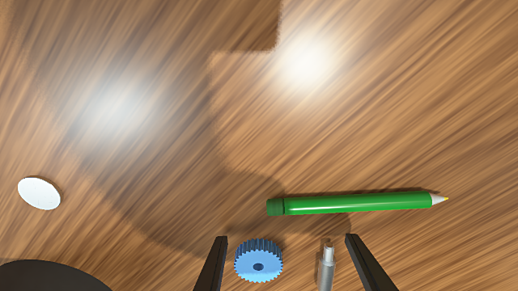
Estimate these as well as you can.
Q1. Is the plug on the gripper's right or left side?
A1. Right.

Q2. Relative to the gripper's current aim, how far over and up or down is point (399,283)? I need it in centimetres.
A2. 7.5 centimetres right / 4.3 centimetres down.

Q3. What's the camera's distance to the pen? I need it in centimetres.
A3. About 10.4 centimetres.

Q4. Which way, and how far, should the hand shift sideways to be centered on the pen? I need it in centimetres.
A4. 3.0 centimetres right.

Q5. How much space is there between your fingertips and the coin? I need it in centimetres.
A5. About 12.7 centimetres.

